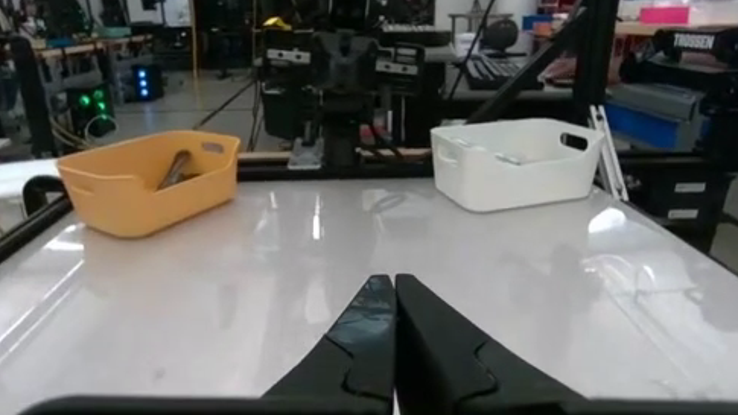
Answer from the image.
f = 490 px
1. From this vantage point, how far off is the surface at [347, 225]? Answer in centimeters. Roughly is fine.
60
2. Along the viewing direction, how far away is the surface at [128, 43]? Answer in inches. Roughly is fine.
138
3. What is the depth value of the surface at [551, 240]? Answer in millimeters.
560
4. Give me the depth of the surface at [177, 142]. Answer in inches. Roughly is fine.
28
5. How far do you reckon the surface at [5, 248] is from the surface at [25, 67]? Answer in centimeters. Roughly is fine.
258
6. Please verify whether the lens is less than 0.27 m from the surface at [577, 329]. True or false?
false
